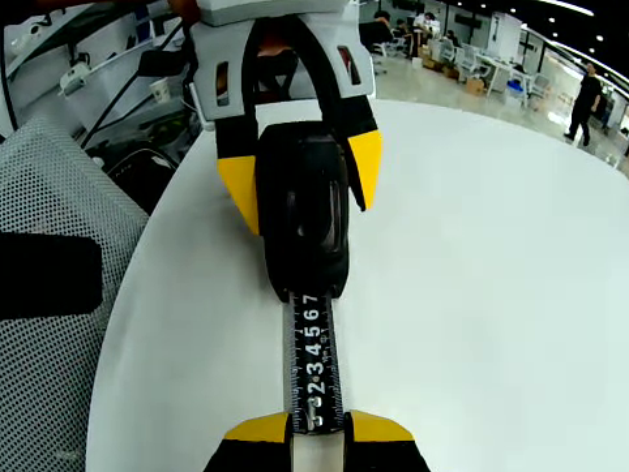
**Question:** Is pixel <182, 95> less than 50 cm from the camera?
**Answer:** no

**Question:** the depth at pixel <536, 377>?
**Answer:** 11.1 cm

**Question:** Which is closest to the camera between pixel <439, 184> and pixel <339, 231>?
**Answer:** pixel <339, 231>

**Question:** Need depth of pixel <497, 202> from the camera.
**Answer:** 21.9 cm

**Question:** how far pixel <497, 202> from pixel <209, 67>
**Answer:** 25.4 cm

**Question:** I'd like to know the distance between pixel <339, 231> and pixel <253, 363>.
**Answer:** 8.3 cm

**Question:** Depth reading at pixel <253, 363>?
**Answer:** 13.3 cm

